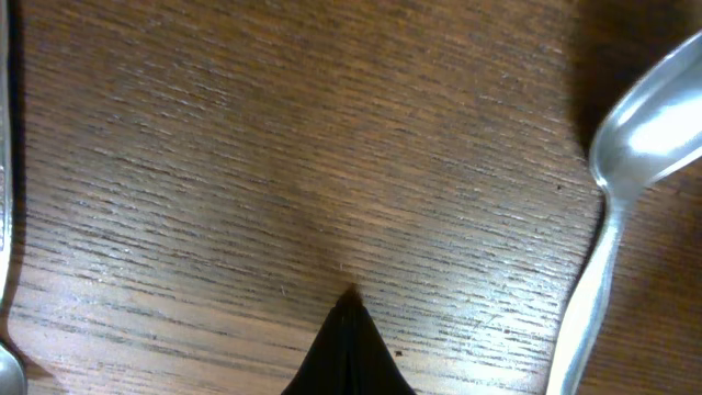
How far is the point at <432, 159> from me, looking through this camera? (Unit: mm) Estimated at 80 millimetres.
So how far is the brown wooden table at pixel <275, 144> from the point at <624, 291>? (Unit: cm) Estimated: 9.8 centimetres.
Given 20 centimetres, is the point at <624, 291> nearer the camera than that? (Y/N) Y.
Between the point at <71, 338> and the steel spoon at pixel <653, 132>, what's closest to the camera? Should be the steel spoon at pixel <653, 132>.
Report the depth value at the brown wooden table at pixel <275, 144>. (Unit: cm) The brown wooden table at pixel <275, 144> sits about 7.8 centimetres away.
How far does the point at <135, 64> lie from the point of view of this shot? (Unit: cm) The point at <135, 64> sits about 7.2 centimetres away.
